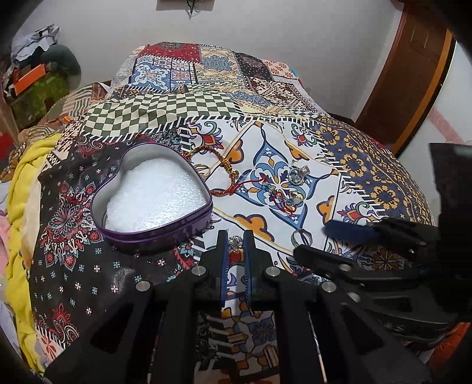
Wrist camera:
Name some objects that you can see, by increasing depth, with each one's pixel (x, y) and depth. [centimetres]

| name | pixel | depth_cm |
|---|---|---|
| purple heart-shaped tin | [167, 236] | 12.2 |
| white bubble wrap | [157, 192] | 14.4 |
| silver brooch | [235, 242] | 15.1 |
| silver ring | [203, 170] | 19.7 |
| silver brooch | [296, 175] | 21.9 |
| patchwork bedspread | [317, 168] | 23.1 |

